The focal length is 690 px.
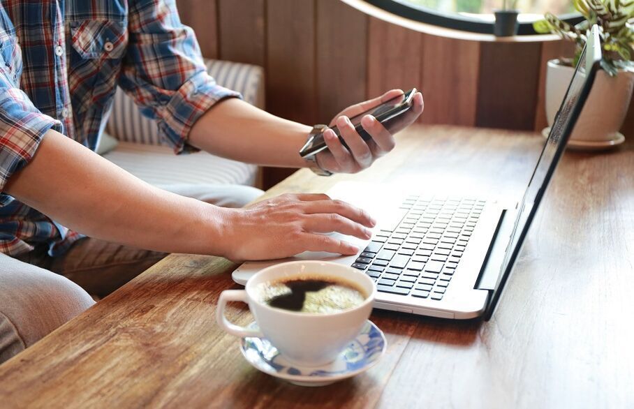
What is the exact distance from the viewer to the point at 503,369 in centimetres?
65

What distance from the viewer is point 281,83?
6.87 feet

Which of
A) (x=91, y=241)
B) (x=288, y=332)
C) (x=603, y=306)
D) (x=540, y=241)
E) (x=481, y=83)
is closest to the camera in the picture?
(x=288, y=332)

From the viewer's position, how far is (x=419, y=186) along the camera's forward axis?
1236 mm

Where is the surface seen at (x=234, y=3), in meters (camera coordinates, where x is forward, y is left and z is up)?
(2.05, 0.24, 0.59)

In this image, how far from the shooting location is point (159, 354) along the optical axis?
2.20 feet

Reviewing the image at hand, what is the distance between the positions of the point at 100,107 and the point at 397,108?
605mm

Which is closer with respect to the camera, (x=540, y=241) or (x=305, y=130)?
(x=540, y=241)

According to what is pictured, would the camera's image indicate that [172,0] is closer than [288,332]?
No

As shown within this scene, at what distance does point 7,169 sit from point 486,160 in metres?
0.94

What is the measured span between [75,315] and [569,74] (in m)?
1.14

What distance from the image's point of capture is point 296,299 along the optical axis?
0.62 meters

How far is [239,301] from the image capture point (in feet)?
2.57

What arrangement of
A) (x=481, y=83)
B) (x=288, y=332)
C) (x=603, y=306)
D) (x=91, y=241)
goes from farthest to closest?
(x=481, y=83) > (x=91, y=241) > (x=603, y=306) > (x=288, y=332)

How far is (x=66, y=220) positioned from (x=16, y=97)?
17cm

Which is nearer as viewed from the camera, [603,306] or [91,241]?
[603,306]

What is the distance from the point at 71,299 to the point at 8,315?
8 cm

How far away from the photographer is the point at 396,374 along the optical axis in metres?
0.64

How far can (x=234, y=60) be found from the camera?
2133mm

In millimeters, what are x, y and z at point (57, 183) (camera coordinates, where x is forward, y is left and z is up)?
(846, 317, 25)

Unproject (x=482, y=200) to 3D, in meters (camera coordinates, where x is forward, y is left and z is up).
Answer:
(1.08, -0.26, 0.01)

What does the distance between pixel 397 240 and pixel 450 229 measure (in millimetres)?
93

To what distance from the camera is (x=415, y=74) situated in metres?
1.85
